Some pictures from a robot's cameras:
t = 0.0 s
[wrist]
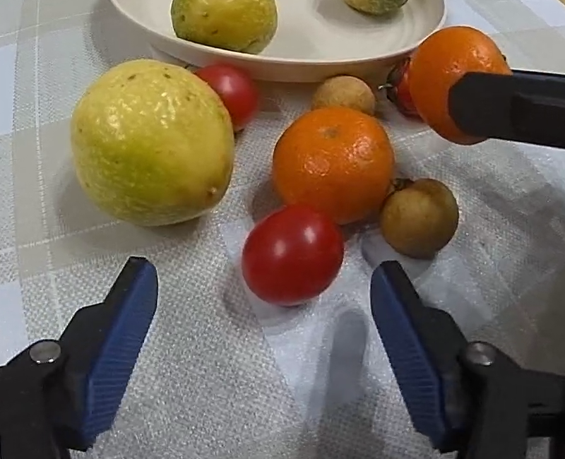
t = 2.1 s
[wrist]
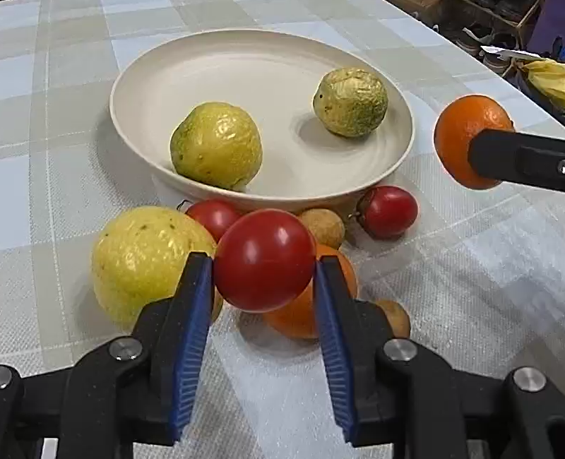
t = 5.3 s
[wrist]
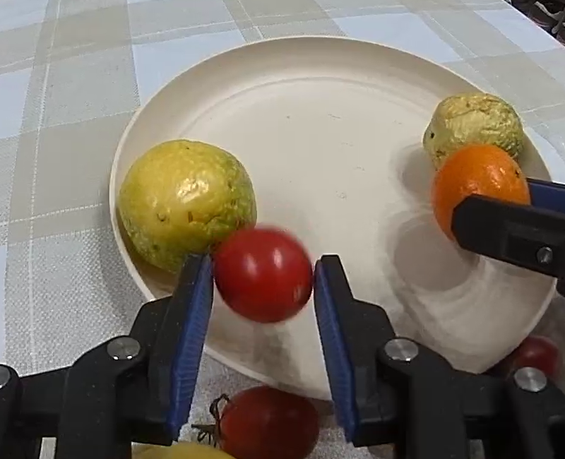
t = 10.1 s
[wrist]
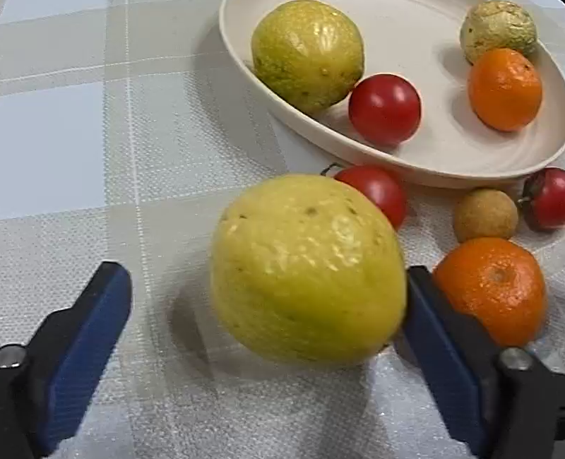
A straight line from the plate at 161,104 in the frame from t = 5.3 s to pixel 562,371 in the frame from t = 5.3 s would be 21.7 centimetres long.
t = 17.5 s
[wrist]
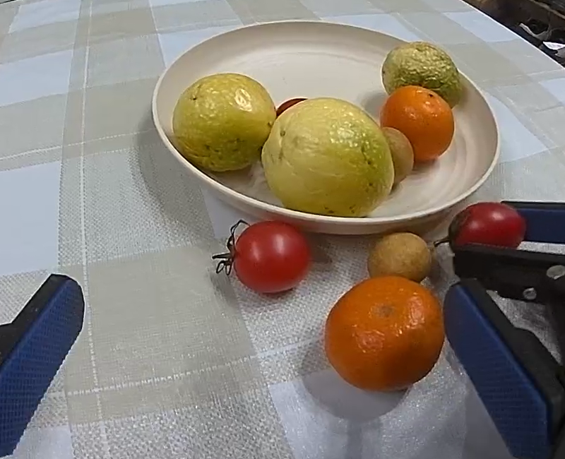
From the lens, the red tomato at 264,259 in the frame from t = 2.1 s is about 11.5 centimetres away.
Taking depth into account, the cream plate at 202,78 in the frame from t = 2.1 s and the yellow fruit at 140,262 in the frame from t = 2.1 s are 20.4 centimetres apart.
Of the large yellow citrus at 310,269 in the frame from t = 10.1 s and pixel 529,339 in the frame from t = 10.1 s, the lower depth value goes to the large yellow citrus at 310,269 in the frame from t = 10.1 s.
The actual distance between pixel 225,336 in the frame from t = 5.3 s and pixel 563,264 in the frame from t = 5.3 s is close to 10.8 centimetres.
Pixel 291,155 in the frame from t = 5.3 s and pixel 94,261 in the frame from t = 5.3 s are 10.2 centimetres apart.
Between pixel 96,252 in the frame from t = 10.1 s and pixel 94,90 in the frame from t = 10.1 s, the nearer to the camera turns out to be pixel 96,252 in the frame from t = 10.1 s.
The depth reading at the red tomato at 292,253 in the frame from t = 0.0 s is 11.9 centimetres.
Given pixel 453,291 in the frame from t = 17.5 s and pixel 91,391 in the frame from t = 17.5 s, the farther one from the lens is pixel 91,391 in the frame from t = 17.5 s.
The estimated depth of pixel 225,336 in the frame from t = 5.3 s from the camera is 14.5 centimetres.
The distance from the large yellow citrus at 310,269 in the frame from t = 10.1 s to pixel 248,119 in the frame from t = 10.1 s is 11.0 centimetres.
